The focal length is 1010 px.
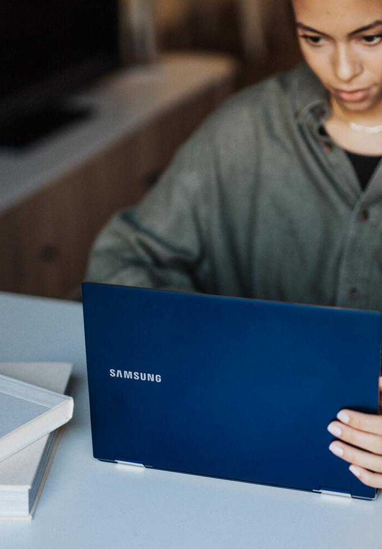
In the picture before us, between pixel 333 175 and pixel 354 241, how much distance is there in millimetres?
112

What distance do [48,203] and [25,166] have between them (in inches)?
4.8

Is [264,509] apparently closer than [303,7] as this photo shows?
Yes

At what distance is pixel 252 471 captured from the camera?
107cm

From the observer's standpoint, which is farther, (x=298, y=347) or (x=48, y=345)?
(x=48, y=345)

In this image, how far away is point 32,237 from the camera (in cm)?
277

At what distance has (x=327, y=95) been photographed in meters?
1.62

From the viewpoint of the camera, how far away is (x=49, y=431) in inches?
44.0

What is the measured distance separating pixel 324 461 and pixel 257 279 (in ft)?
2.38

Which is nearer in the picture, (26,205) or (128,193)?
(26,205)

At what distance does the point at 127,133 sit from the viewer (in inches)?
126

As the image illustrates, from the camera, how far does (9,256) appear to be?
2.69 meters

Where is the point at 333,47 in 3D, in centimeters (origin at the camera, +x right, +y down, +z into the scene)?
(20, -31, 139)

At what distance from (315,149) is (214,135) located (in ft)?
0.59

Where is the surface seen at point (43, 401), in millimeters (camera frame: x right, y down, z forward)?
(-165, 142, 1132)

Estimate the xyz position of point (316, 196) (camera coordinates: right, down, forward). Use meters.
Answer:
(0.20, -0.13, 1.63)

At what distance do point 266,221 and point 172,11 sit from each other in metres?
5.15

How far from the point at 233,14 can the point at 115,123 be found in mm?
3887

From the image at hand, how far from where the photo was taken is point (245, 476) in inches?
42.6

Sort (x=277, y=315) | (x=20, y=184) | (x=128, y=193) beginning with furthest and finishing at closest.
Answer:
(x=128, y=193) > (x=20, y=184) > (x=277, y=315)

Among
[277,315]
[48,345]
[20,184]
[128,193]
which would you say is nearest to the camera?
[277,315]

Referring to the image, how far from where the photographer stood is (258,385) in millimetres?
1020

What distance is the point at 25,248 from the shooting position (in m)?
2.76
